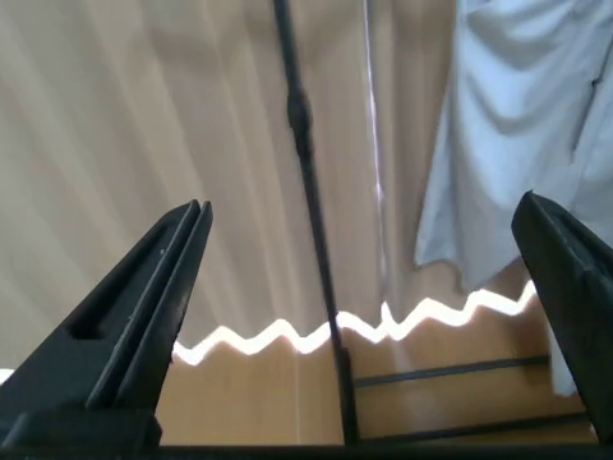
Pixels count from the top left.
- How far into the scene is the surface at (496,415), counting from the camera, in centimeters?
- 100.7 cm.
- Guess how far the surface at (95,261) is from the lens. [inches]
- 43.4 in.
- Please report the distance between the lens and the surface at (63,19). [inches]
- 29.6 in.
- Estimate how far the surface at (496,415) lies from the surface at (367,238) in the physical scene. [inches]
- 21.5 in.
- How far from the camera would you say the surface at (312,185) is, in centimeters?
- 65.4 cm.
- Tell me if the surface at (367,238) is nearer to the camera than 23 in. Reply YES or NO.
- NO.
